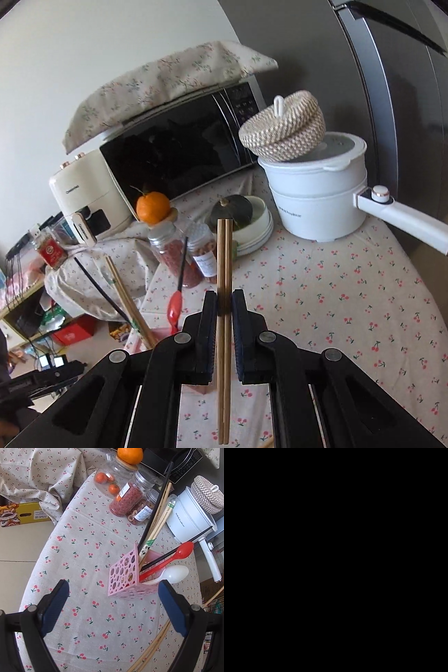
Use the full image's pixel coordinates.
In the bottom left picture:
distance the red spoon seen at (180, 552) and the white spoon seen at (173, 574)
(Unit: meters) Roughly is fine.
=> Approximately 0.04 meters.
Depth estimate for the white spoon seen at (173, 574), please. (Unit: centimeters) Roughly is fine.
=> Approximately 21 centimeters.
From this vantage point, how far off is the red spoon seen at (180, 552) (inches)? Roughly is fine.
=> Approximately 8 inches.
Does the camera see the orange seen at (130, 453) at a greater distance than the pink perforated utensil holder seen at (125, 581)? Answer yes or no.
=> Yes.
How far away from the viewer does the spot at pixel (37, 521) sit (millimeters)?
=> Approximately 536 millimeters.
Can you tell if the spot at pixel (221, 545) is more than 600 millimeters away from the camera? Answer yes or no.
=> Yes.
